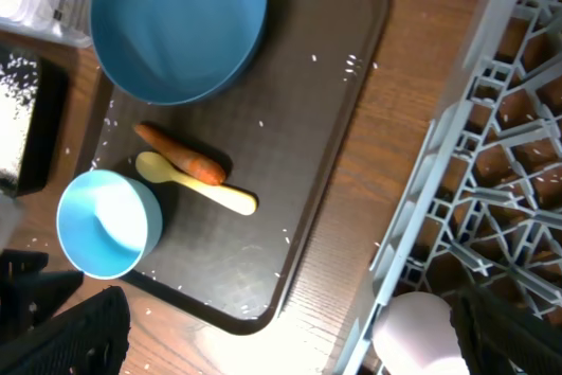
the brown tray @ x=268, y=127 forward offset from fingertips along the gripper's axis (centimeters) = 29.2
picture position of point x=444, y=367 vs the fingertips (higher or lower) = lower
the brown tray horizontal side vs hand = left
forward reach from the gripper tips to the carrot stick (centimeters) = 27.1
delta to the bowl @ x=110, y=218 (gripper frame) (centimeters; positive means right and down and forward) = (-21.4, 13.5, 29.2)
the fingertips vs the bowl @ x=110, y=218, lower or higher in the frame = lower
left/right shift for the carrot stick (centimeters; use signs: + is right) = -9.8
